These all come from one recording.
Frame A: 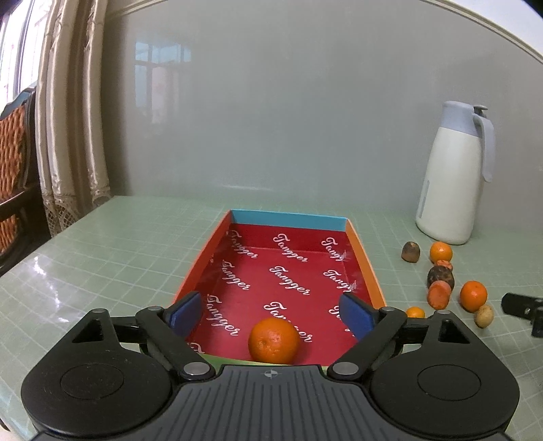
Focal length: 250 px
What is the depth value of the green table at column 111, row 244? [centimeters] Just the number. 36.1
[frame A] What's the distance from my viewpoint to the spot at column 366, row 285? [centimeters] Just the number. 24.1
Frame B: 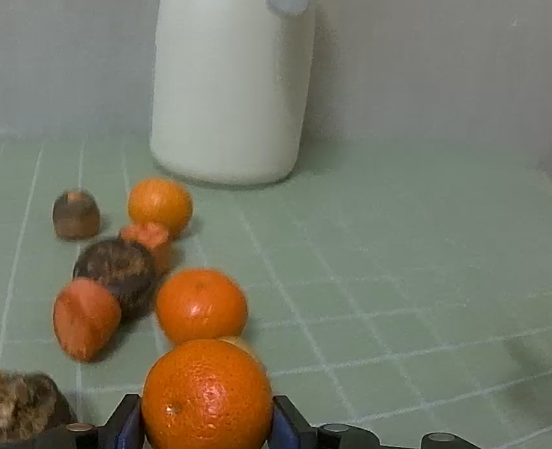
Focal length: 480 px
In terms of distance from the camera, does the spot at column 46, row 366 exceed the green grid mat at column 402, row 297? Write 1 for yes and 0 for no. 0
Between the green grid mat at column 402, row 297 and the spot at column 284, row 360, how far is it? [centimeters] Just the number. 10.0
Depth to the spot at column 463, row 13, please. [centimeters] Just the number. 52.1
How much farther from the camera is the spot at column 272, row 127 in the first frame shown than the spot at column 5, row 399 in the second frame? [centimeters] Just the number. 37.4
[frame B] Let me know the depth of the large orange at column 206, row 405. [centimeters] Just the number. 12.1
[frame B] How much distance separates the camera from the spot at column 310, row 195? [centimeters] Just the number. 39.9
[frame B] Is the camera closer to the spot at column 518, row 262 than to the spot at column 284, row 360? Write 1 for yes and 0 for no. 0
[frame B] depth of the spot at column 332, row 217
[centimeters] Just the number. 36.8
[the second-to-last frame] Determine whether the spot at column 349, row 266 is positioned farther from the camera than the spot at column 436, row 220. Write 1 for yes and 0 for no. 0
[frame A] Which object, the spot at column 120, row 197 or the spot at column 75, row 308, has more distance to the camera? spot at column 120, row 197
